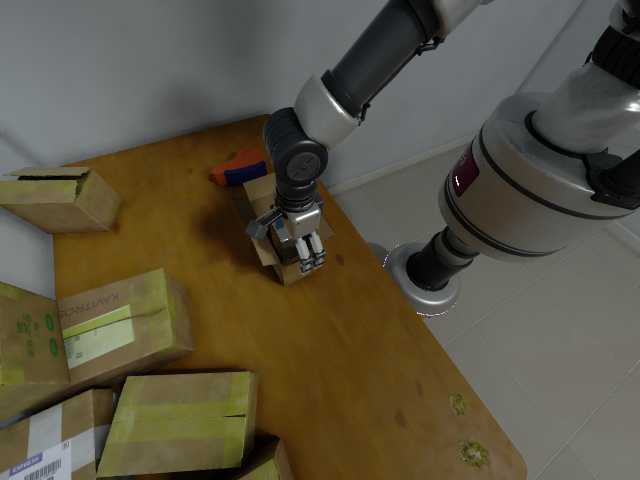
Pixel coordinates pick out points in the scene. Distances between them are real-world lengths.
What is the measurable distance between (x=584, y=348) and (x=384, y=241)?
4.106 ft

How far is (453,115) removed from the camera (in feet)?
5.916

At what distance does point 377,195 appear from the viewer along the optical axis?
6.081 ft

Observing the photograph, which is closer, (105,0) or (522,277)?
(105,0)

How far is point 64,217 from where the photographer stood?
2.104 feet

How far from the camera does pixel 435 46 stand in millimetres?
253

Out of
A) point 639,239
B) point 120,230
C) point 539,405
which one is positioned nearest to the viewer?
point 120,230

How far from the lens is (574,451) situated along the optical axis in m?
1.134

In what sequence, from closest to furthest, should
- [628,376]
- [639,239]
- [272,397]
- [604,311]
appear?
1. [272,397]
2. [628,376]
3. [604,311]
4. [639,239]

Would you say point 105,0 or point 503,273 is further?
point 503,273

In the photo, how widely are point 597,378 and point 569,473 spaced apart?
1.711 ft

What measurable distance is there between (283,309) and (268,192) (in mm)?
307

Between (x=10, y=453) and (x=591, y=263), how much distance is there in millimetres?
2692

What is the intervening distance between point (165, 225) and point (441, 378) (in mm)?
856

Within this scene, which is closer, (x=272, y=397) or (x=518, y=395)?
(x=272, y=397)

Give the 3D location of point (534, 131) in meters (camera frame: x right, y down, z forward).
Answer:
(0.442, -0.224, 0.501)

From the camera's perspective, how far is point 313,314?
0.630 m

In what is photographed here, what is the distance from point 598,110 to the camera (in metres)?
0.412

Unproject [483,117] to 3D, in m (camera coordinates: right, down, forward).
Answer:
(1.384, -1.037, 2.056)

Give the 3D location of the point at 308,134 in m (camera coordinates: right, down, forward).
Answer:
(-0.013, -0.117, 0.270)

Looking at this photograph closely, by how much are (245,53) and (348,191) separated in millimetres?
1149

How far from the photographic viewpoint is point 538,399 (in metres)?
1.231

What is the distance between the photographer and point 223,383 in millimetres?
438
